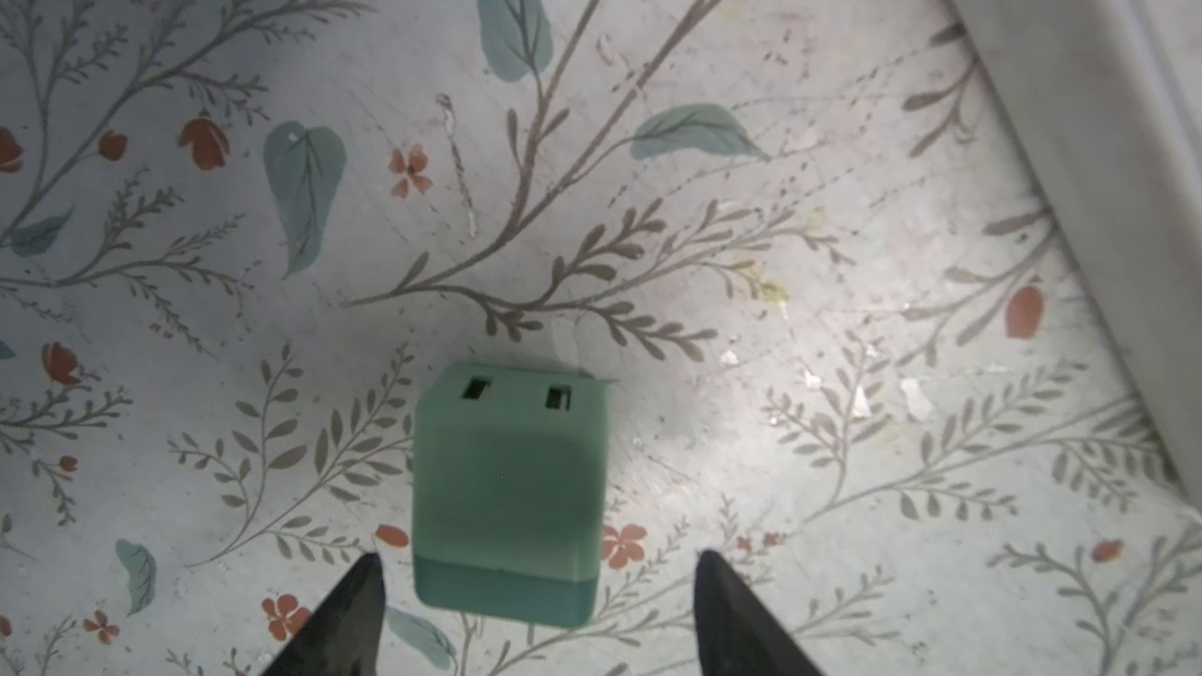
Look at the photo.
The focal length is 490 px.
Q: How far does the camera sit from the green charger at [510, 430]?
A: 97 millimeters.
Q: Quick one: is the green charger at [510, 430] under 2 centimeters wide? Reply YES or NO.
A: NO.
